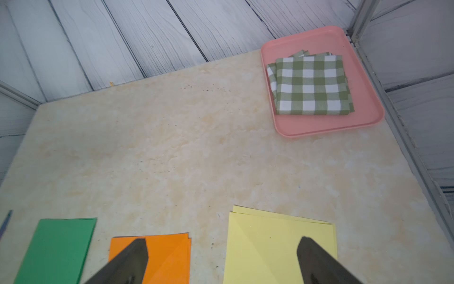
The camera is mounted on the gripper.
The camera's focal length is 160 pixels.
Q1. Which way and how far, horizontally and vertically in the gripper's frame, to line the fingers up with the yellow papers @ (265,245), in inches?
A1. 3.0 in to the right, 7.7 in down

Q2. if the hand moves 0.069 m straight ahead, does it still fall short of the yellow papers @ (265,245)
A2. yes

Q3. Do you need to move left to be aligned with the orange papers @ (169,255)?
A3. yes

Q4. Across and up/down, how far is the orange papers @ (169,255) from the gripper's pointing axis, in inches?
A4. 4.5 in to the left, 9.5 in down

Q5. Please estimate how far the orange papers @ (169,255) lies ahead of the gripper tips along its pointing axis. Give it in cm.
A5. 13.9 cm

